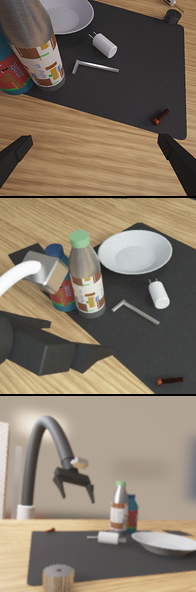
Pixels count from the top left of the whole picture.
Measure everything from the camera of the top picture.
How far from the camera would you say the gear seen at (172, 17) is?
~320 mm
From this vantage point, how far off is the bolt seen at (159, 117)?
~211 mm
What's the z-distance of the bottle seen at (31, 40) from the camera?
~136 mm
Which of the two, the point at (39, 13) or the plate seen at (68, 14), is further from the camera?
the plate seen at (68, 14)
Is it more than 190 mm from the camera to the point at (68, 14)?
yep
